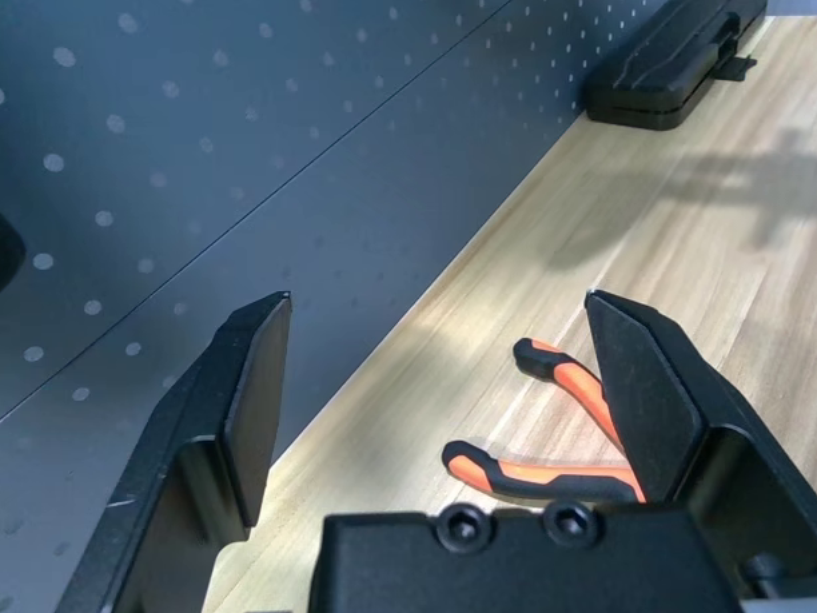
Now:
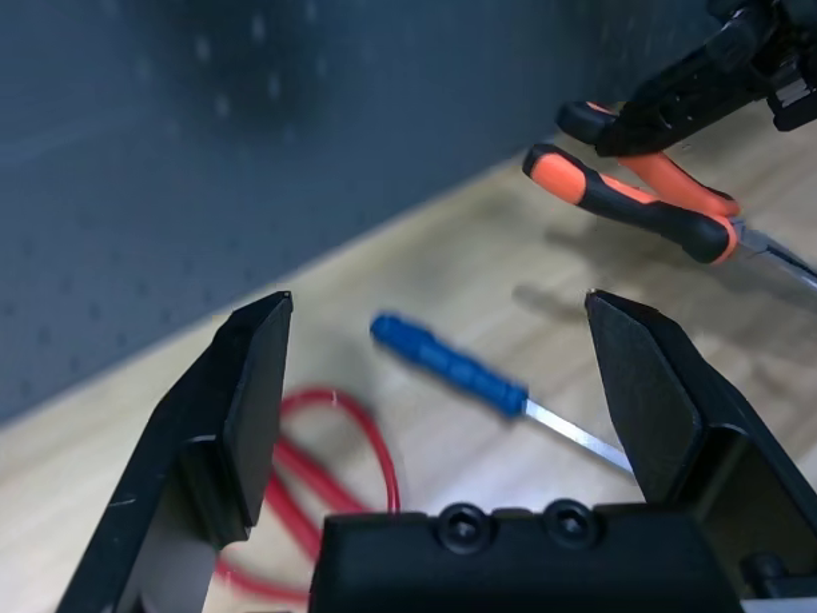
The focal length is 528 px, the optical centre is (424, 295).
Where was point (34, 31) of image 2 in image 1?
out of view
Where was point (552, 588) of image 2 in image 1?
on the gripper
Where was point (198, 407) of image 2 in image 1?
on the gripper
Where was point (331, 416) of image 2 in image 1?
out of view
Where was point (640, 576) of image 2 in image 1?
on the gripper
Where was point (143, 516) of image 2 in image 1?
on the gripper
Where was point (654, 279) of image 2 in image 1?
[602, 394]
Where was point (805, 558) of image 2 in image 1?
on the gripper
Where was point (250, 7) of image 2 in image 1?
[70, 294]
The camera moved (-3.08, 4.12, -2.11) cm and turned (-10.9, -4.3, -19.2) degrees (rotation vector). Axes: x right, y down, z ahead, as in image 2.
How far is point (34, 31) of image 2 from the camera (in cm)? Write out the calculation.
Match in image 1: out of view, so can't triangulate
Depth by eye ≈ 18.3 cm
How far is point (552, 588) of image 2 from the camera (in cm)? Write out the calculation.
Match in image 1: it moves with the camera, so can't triangulate
Depth by eye ≈ 5.5 cm
